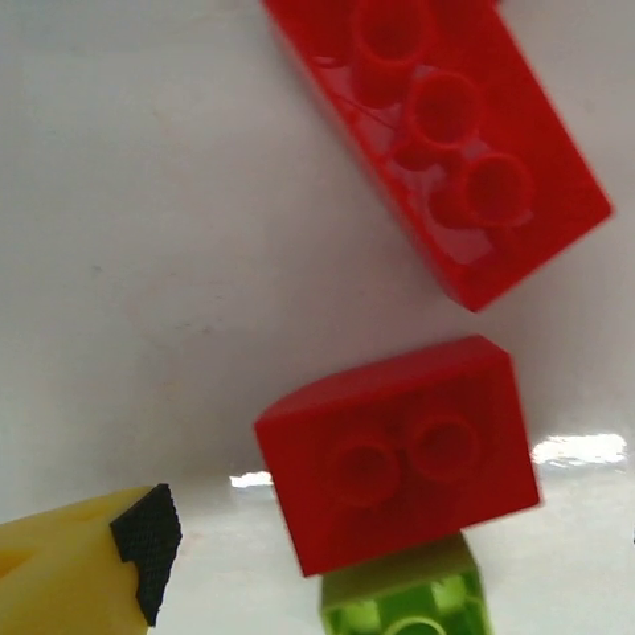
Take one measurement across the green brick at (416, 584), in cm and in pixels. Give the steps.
True size ~ 3.2 cm
Opposite edges: (322, 584), (482, 584)
Apparent size = 482 - 322 = 160 px
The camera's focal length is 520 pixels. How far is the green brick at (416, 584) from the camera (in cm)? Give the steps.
Distance from the camera = focal length * true size / apparent size = 520 * 3.2 / 160 = 10.4 cm
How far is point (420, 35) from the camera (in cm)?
8.6
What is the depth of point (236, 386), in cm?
11.2
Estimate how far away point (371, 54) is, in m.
0.085
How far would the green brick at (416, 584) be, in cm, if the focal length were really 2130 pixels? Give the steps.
Distance from the camera = focal length * true size / apparent size = 2130 * 3.2 / 160 = 42.6 cm
